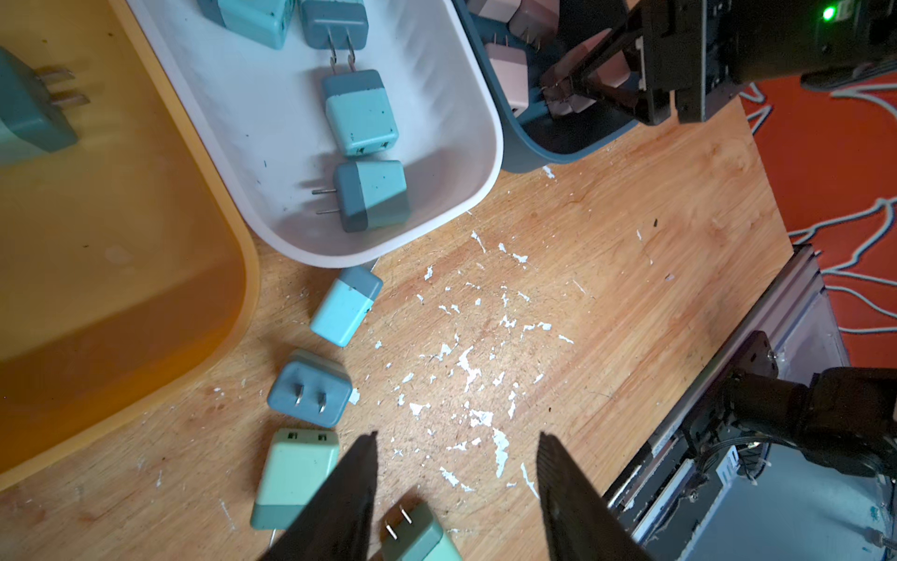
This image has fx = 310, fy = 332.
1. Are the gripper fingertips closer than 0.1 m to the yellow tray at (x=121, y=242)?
No.
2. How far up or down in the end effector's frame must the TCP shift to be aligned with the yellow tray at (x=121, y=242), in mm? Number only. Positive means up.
20
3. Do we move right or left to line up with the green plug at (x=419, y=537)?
left
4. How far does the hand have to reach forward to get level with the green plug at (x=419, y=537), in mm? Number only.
52
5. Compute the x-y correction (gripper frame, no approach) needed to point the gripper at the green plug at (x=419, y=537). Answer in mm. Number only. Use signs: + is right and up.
-23, -160
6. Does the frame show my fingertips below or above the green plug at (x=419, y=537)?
Above.
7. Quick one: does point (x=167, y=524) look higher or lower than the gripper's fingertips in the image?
Lower.
